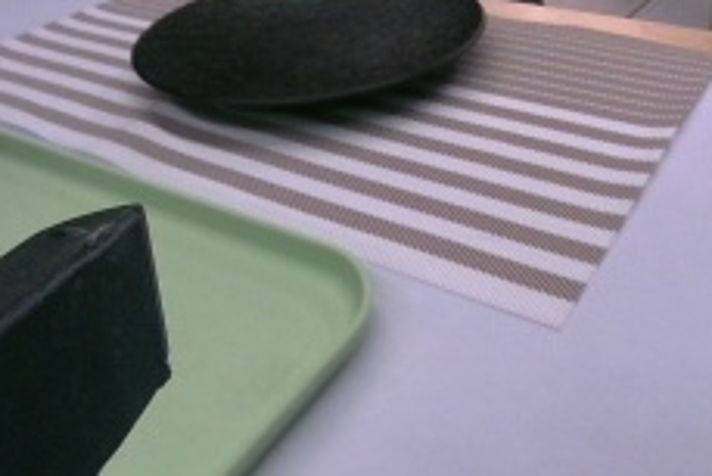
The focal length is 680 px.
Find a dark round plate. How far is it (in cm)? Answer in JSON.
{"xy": [312, 38], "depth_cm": 42.8}
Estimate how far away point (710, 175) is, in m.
0.299
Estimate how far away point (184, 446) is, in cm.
19.4
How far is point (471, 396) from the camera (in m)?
0.210
